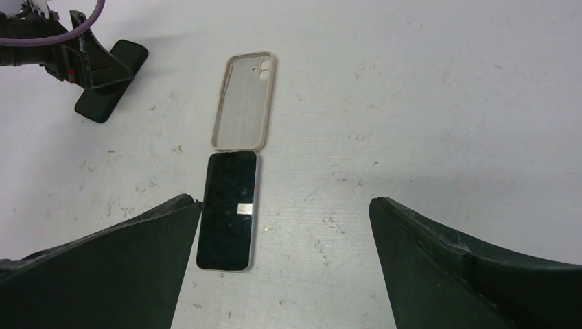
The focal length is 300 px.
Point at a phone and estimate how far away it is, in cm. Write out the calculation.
Location: (229, 208)
Opposite edges: (222, 270), (235, 152)
Size in pixels = √((235 - 222)² + (270 - 152)²) = 119 px
Actual size ≈ 14.5 cm
Depth = focal length · actual size / size in pixels = 300 · 14.5 / 119 = 36.6 cm
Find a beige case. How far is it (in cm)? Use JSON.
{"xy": [239, 133], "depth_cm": 40.1}
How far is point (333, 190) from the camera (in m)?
0.344
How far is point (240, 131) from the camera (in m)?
0.402
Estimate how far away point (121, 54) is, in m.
0.510
